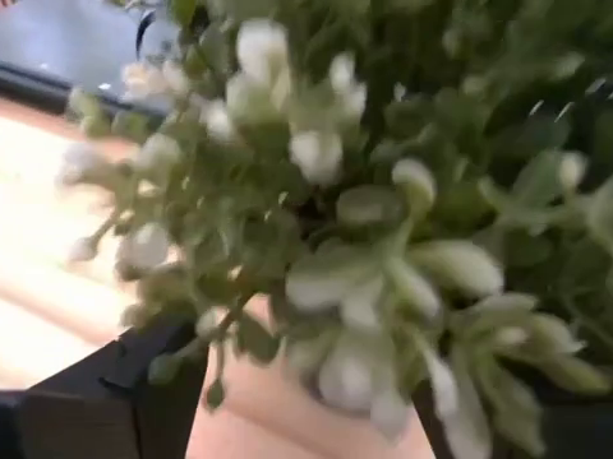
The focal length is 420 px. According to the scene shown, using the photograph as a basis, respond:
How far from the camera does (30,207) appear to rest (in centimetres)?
22.6

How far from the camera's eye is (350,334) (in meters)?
0.068

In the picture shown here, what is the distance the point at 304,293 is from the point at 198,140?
3.2cm

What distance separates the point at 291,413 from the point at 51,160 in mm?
217

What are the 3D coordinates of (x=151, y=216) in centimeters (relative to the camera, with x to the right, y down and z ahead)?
(-2.8, -0.2, 7.2)

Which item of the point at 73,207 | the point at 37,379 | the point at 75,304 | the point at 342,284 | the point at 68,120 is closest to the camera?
the point at 342,284

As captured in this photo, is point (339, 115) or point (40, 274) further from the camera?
point (40, 274)

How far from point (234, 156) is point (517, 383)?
0.188ft

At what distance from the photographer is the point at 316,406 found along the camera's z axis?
178 mm

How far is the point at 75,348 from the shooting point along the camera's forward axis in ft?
0.581

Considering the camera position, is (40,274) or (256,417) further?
(40,274)

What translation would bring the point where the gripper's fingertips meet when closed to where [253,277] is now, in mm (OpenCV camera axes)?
(-9, -11, -37)

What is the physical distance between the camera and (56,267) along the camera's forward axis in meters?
0.203

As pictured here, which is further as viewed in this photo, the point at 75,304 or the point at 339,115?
the point at 75,304

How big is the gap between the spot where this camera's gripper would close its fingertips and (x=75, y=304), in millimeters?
139

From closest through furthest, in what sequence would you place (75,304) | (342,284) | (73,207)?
(342,284), (75,304), (73,207)

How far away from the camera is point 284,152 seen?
7.2cm

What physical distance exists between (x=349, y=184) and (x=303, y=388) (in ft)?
0.434

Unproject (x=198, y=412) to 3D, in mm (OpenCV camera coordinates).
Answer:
(-46, 77, 170)

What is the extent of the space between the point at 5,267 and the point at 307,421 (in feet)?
0.553

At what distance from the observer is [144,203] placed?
0.072 metres

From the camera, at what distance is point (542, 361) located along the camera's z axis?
63 millimetres

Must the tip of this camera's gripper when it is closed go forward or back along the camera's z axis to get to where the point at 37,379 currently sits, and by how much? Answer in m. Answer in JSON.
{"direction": "forward", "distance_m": 0.056}

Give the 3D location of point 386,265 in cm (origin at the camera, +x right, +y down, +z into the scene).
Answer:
(1.3, 0.6, 6.8)

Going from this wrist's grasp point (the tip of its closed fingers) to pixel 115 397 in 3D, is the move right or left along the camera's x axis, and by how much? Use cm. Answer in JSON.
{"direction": "left", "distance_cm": 2.5}

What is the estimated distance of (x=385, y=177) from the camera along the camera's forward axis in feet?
0.239
